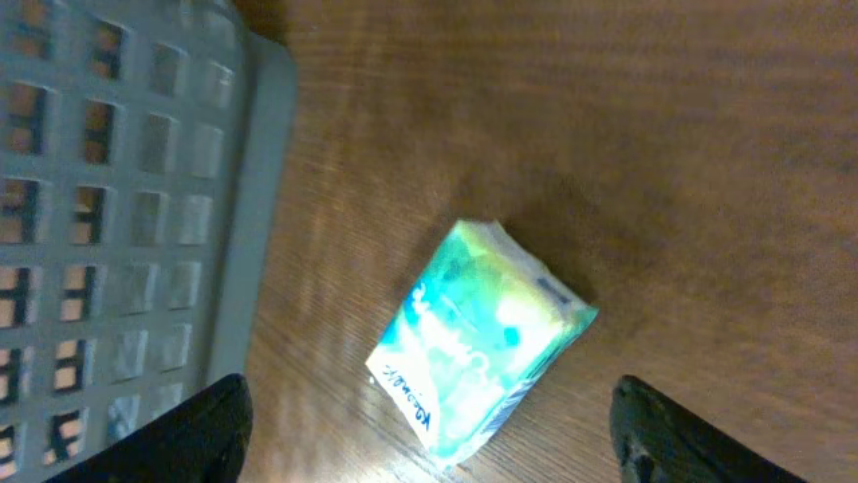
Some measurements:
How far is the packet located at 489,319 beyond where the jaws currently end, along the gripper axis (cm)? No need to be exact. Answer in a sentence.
Along where the gripper points, the separation between its tips and the packet located at 489,319 is 5 cm.
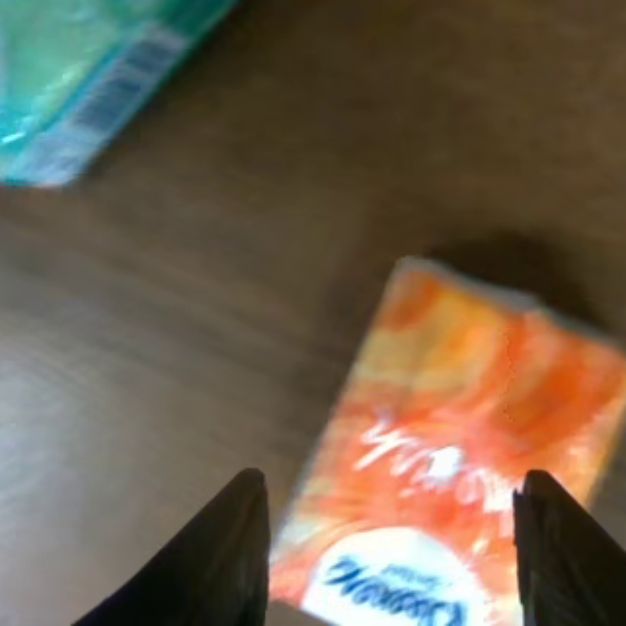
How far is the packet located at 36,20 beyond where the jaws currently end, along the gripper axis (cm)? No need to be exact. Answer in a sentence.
Along where the gripper points, the separation between its tips and the packet located at 36,20 is 7 cm.
